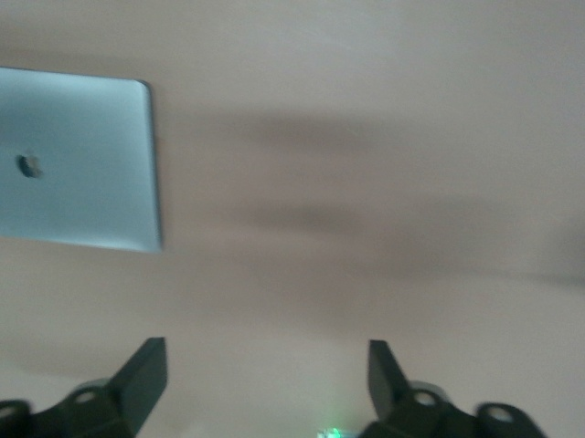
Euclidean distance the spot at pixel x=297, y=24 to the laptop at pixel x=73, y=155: 30 centimetres
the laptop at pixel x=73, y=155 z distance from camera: 41 centimetres
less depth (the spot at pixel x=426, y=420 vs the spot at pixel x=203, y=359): the spot at pixel x=426, y=420
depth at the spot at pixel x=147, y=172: 42 centimetres
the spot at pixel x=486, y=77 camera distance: 36 centimetres
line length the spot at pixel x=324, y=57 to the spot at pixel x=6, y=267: 52 centimetres
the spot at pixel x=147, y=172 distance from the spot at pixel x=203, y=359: 30 centimetres
